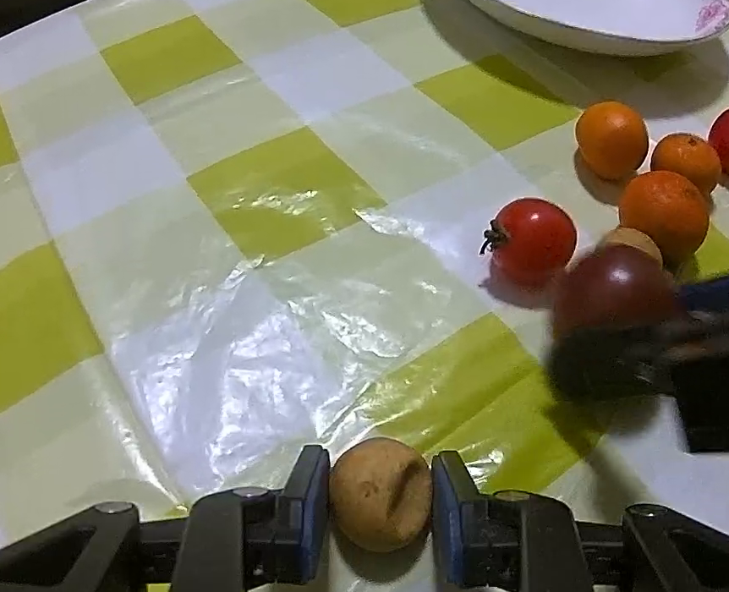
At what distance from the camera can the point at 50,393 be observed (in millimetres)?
176

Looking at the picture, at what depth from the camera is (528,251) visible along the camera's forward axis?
196mm

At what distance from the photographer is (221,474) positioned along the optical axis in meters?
0.165

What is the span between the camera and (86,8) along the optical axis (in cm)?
30.5

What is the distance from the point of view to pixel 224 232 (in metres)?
0.217

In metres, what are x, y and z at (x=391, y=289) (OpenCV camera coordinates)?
(0.009, -0.002, 0.205)

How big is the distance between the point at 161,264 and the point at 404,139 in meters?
0.109

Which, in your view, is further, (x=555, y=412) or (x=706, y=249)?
(x=706, y=249)

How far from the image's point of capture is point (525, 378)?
0.617 feet

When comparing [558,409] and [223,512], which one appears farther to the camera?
[558,409]

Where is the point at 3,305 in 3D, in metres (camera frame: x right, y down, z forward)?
(-0.126, 0.003, 0.194)

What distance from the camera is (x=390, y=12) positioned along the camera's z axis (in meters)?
0.309

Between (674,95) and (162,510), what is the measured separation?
0.294m

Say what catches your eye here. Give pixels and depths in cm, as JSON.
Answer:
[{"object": "dark purple tomato", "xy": [613, 289], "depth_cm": 15.9}, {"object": "red tomato", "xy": [533, 240], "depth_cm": 19.6}, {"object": "glossy checked tablecloth", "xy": [241, 255], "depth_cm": 21.1}, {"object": "small tan longan", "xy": [380, 494], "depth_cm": 14.3}, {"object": "oval white plate", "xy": [710, 14], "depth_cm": 28.9}]

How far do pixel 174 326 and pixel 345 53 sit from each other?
16.3cm

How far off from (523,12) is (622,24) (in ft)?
0.293

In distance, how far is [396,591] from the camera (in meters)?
0.149

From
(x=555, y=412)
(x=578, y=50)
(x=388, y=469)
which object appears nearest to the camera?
(x=388, y=469)
